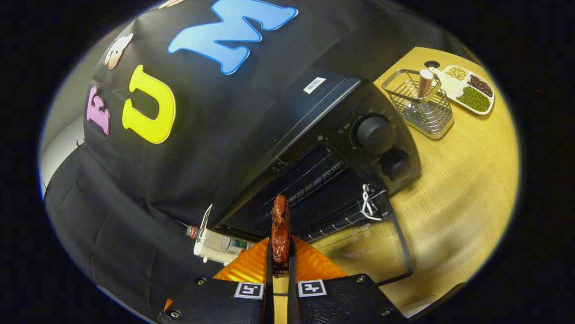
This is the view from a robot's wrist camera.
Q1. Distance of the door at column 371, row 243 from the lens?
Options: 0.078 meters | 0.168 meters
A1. 0.168 meters

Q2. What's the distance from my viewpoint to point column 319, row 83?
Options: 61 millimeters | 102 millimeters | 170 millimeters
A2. 170 millimeters

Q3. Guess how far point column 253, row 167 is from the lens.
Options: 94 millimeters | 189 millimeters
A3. 189 millimeters

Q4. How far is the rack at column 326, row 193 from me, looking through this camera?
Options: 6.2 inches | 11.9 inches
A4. 11.9 inches

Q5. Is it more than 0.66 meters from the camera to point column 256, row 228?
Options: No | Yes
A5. No

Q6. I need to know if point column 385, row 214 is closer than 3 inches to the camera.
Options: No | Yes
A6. No

